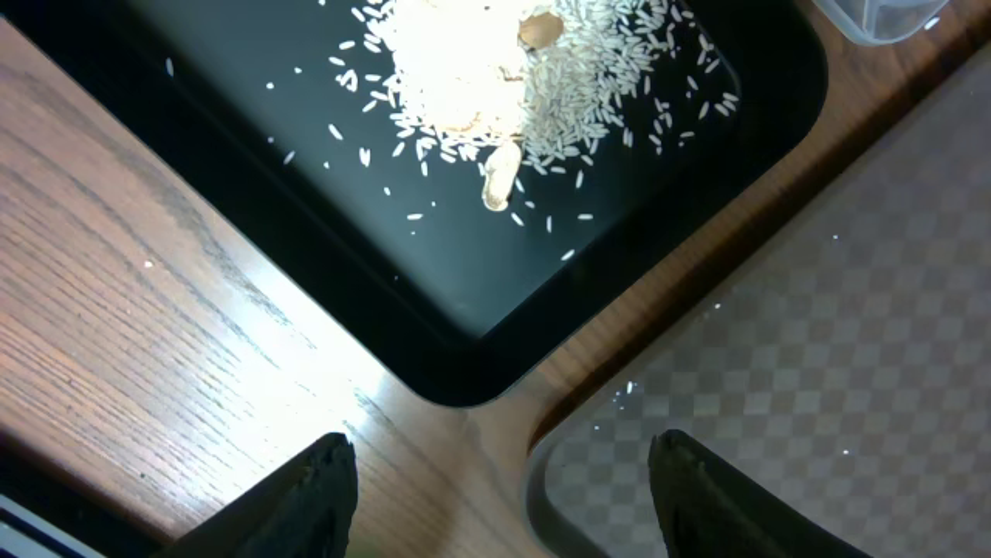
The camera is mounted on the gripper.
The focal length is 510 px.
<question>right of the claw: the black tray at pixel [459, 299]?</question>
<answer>No</answer>
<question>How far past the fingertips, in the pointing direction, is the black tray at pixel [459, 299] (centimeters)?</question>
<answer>About 12.6 cm</answer>
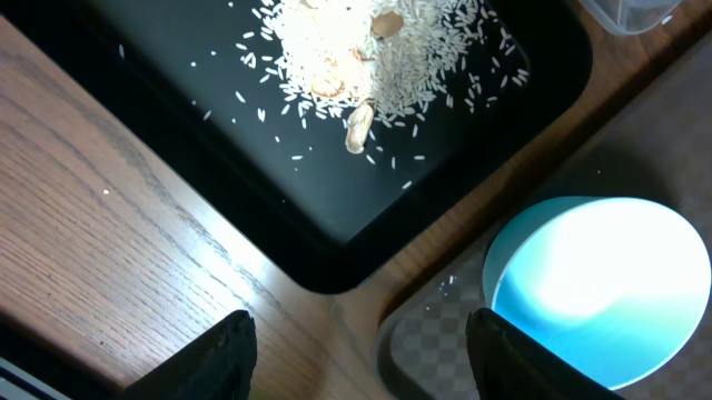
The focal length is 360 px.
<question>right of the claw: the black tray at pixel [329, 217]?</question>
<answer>No</answer>
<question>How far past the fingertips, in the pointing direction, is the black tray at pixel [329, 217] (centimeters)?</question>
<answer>About 12.6 cm</answer>
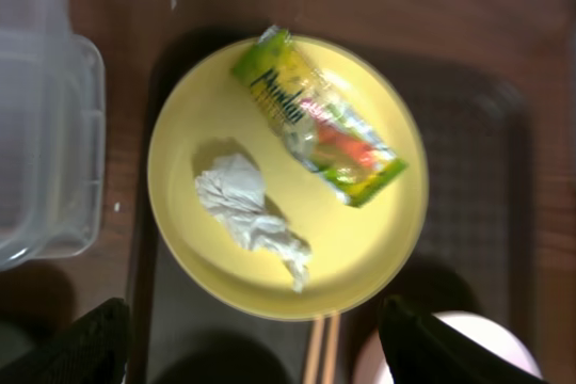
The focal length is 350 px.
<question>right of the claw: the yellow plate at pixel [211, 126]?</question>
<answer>No</answer>
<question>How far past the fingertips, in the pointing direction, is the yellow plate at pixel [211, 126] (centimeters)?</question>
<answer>About 16.0 cm</answer>
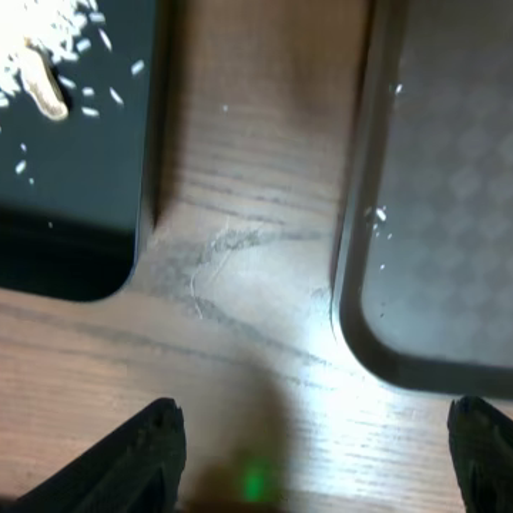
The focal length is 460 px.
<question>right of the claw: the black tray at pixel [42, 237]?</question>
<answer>No</answer>
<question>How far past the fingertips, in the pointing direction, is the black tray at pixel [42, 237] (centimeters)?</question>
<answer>About 13.0 cm</answer>
